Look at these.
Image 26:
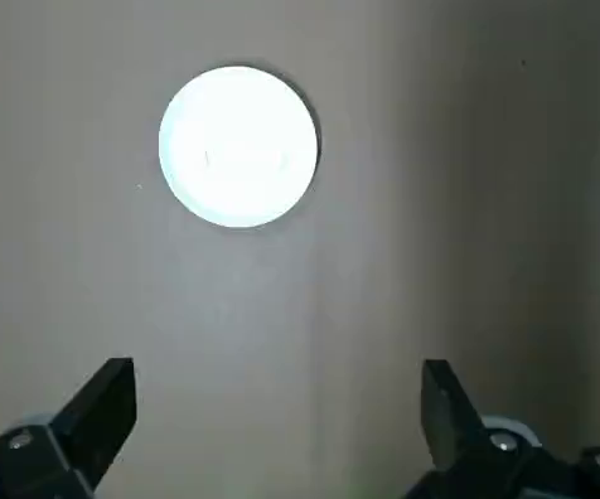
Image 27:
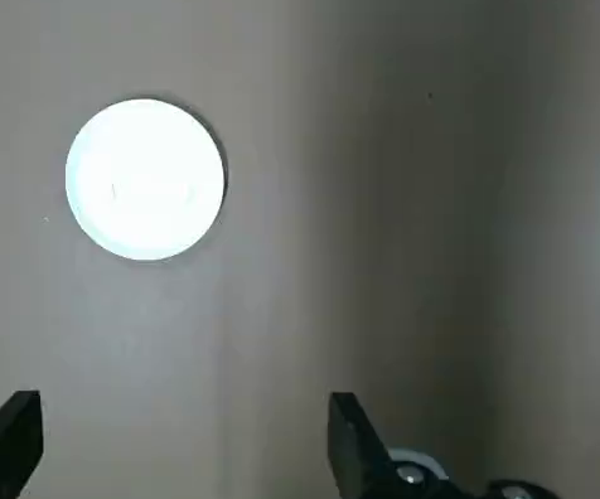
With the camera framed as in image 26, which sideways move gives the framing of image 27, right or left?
right
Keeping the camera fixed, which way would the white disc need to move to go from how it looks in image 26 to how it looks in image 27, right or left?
left
